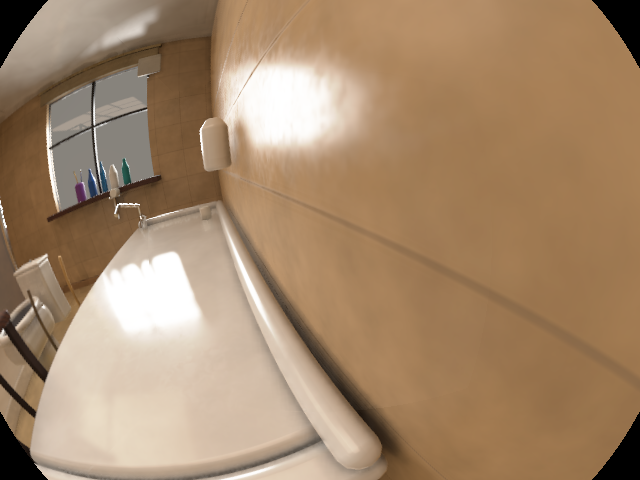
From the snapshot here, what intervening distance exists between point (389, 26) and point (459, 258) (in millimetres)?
182

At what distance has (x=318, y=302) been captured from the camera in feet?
1.235

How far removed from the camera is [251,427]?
29.0 cm

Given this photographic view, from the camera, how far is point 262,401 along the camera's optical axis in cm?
34.8

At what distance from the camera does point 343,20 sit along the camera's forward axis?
5.37 inches

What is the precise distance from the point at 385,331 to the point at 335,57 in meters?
0.296

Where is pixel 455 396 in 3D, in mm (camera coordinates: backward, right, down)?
(-137, 124, 143)

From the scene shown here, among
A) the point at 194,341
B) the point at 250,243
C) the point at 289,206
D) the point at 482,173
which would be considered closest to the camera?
the point at 482,173

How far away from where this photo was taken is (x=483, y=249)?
0.107 metres

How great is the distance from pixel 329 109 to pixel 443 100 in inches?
5.32

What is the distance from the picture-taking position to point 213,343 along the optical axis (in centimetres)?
49.0

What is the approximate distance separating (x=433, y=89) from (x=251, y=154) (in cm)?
54.7

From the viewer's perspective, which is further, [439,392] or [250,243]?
[250,243]

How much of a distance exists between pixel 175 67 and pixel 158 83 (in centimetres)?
25.4

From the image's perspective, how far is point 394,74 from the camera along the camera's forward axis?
123 mm

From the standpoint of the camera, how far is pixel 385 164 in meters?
0.164

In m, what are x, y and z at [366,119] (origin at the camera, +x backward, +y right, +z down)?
(-0.166, 0.040, -0.104)

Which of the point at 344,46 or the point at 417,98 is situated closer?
the point at 417,98

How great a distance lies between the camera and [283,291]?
602mm

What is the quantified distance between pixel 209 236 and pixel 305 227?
1.101 metres

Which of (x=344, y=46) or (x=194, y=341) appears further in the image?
(x=194, y=341)

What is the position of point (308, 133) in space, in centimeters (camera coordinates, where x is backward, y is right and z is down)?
(-25.9, -1.5, -13.7)

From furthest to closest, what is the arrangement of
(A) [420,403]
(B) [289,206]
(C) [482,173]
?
(B) [289,206] → (A) [420,403] → (C) [482,173]
